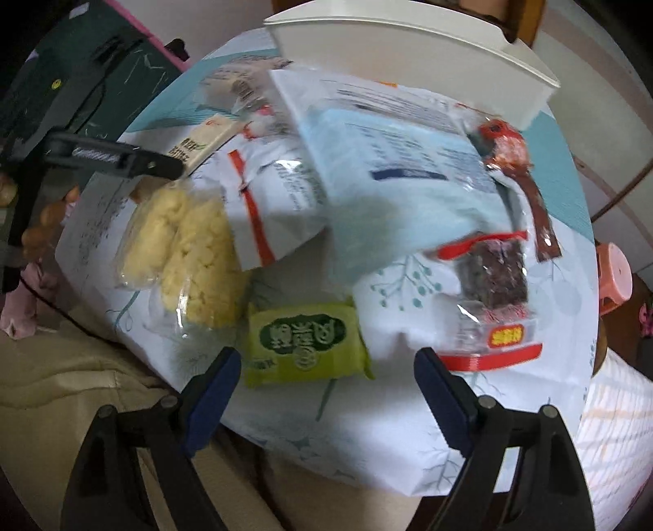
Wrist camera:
How wide does the small green snack pack seen at <314, 342> measure?
Width-wise, the small green snack pack seen at <314, 342> comes in at 4.1 centimetres.
how long is the small green snack pack seen at <314, 342> actually, not in the image
The longest measurement of the small green snack pack seen at <314, 342> is around 6.1 centimetres.
